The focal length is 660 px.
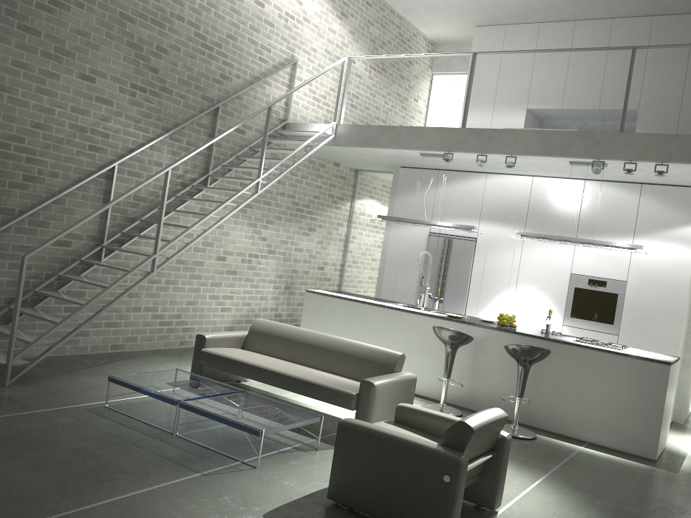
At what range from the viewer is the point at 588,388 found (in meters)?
6.80

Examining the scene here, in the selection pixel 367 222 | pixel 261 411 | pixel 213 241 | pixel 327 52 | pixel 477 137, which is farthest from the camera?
pixel 367 222

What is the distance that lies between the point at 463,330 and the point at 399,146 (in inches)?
102

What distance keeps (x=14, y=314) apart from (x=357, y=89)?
23.6 feet

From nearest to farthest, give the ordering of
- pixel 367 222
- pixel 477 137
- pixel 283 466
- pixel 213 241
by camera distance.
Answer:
pixel 283 466 < pixel 477 137 < pixel 213 241 < pixel 367 222

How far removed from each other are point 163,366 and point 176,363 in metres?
0.23

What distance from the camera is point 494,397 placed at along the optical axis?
24.0 ft

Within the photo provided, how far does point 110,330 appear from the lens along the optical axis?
24.6 ft

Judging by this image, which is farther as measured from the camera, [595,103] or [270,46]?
[595,103]

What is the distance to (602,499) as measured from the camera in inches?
199

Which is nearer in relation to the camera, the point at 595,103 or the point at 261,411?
the point at 261,411

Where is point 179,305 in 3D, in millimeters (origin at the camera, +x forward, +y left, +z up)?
(8346, 2125, -594)

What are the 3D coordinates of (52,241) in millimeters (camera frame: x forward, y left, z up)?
(5709, 2569, 156)

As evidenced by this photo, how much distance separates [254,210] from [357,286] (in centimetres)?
274

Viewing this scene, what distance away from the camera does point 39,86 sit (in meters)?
6.36

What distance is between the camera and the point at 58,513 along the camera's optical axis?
3.44 m

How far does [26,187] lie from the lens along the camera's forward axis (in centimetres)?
640

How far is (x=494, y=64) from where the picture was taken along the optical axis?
38.7ft

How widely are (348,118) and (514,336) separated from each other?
5291mm

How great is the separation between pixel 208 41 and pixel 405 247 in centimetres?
416

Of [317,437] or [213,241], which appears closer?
[317,437]

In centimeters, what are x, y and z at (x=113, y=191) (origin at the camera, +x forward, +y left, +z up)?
(718, 256, 75)

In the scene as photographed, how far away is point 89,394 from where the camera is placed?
5.70 m
